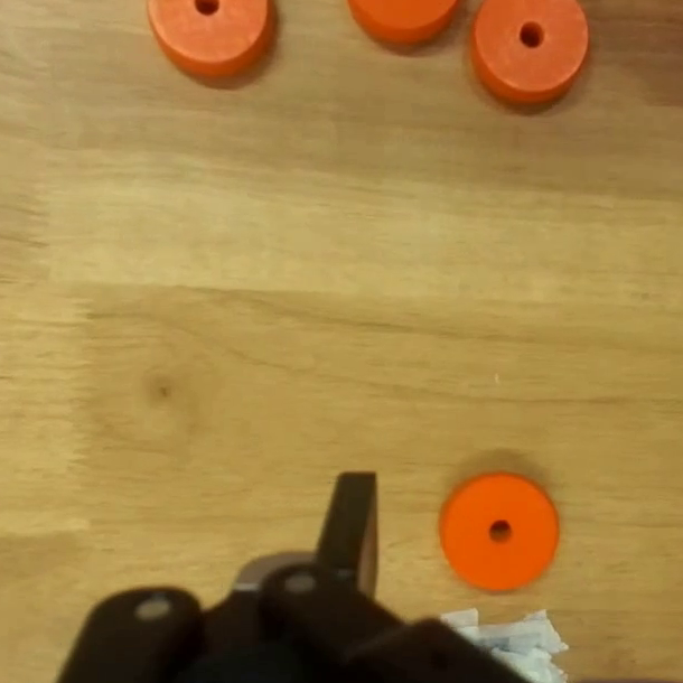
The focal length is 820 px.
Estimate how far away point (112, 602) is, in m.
0.108
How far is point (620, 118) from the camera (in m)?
0.266
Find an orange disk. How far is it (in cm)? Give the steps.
Pixel: (499, 513)
Edges: (440, 532), (558, 532)
Span in pixels = 558 - 440 = 118 px
Actual span ~ 3.7 cm
Depth = focal length * actual span / span in pixels = 820 * 3.7 / 118 = 25.7 cm
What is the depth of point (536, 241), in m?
0.264
